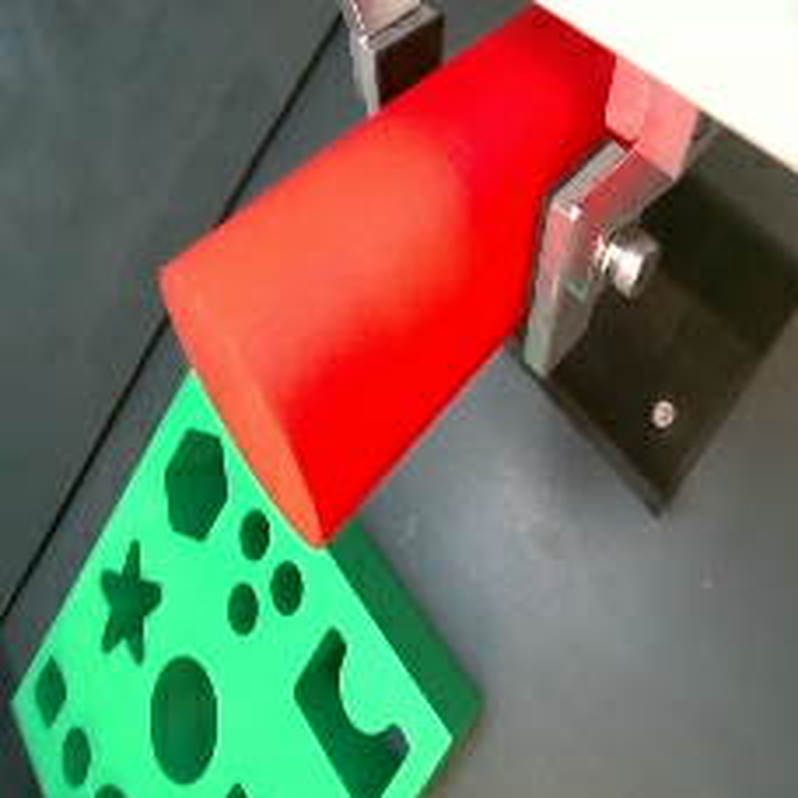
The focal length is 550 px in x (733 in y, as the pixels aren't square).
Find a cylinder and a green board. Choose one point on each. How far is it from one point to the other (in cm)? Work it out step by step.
Cylinder: at (330, 320), depth ≈ 10.1 cm
Green board: at (204, 656), depth ≈ 31.7 cm
Gap in the image plane ≈ 17.6 cm
Depth gap = 31.7 − 10.1 = 21.6 cm
Distance = √(gap in the image plane² + depth gap²) = √(17.6² + 21.6²) = 27.9 cm
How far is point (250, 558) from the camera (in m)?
0.316
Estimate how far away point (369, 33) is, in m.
0.142
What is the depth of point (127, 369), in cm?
42.5
